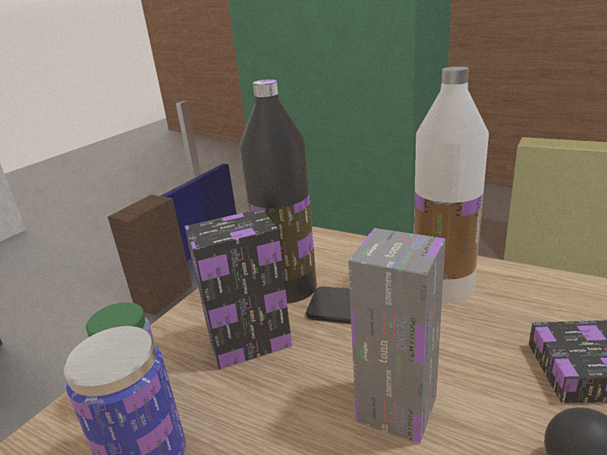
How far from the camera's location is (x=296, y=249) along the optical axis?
66.0 centimetres

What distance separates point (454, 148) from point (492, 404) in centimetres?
29.1

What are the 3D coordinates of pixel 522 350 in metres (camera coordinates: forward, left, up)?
(0.568, -0.264, -0.149)

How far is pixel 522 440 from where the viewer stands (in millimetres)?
458

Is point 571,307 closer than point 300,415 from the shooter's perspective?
No

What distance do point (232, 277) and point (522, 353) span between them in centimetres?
35.6

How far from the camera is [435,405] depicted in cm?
50.6

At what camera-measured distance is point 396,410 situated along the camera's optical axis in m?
0.460

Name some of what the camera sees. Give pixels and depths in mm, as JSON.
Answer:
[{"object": "box", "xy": [396, 329], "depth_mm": 416}, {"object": "bottle", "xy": [452, 180], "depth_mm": 582}]

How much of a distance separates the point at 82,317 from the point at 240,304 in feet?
6.532

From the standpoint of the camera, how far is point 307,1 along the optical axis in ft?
5.441

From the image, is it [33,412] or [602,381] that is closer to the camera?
[602,381]

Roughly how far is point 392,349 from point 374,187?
57.30 inches

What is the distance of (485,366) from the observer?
1.804 ft

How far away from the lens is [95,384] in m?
0.384

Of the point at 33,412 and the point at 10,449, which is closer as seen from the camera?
the point at 10,449

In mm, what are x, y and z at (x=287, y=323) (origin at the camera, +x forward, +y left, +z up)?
(591, 20, -120)

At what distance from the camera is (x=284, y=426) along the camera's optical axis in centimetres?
49.7
